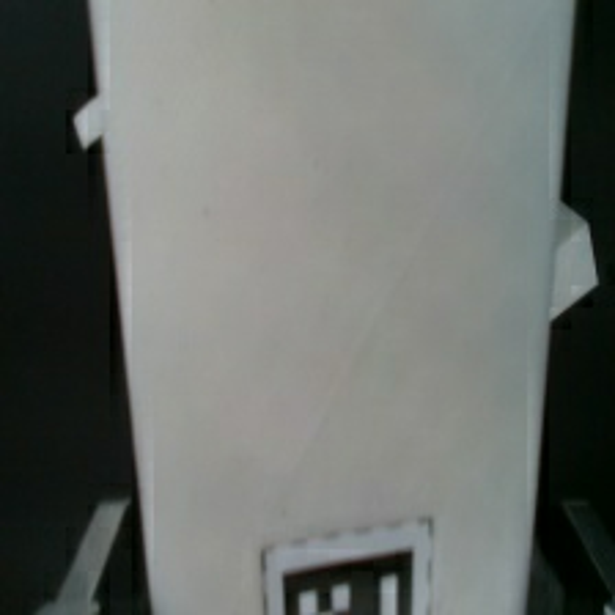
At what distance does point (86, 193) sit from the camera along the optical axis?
224 mm

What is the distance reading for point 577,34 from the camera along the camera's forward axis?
21.7 cm

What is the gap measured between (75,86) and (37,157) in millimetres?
30

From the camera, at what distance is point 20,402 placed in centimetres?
24.6

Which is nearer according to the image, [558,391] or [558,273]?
[558,273]

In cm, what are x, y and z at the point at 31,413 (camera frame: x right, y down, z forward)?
(-16.0, 3.6, 24.8)

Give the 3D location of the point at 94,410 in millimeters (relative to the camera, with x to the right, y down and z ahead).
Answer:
(-124, 35, 249)

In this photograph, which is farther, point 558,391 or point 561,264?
point 558,391

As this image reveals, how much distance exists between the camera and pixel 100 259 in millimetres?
231

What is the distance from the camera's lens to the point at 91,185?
223 mm

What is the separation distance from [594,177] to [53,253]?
0.29m

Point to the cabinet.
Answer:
(330, 303)

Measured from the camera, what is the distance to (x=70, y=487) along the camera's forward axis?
0.850 feet

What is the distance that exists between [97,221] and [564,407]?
27.2 centimetres

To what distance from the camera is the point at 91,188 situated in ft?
0.73

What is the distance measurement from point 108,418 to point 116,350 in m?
0.03

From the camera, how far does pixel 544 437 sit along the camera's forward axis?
0.870ft
